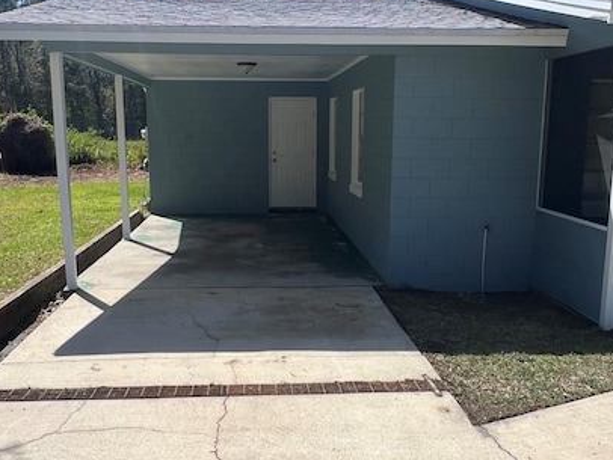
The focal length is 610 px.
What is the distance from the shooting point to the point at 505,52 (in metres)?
6.27

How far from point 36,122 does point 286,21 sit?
14.5m

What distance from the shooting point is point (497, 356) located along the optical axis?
466 centimetres

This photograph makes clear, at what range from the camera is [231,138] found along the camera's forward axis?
1139 centimetres

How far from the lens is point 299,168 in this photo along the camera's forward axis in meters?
11.8

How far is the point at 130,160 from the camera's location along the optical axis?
22292 millimetres

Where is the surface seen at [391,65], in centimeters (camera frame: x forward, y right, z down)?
(636, 88, -169)

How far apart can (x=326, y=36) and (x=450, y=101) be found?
1508mm

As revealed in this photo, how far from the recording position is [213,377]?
4.27 meters

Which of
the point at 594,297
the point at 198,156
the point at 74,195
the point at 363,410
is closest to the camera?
the point at 363,410

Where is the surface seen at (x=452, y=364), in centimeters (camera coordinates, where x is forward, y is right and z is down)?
(451, 107, 99)

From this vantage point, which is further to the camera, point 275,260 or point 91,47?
point 275,260

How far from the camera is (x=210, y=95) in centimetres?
1126

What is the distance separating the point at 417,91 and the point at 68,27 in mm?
3335

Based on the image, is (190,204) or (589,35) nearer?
(589,35)

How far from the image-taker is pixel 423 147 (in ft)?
20.9

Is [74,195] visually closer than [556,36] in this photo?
No

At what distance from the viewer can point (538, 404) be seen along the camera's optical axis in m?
3.86

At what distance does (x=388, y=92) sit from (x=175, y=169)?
6.00m

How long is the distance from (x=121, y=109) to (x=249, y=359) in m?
5.77

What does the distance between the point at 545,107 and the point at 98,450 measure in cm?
532

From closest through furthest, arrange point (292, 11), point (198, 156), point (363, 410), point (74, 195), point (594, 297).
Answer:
point (363, 410) < point (594, 297) < point (292, 11) < point (198, 156) < point (74, 195)

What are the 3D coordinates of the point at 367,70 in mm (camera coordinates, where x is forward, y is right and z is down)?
(7631, 756, -1976)
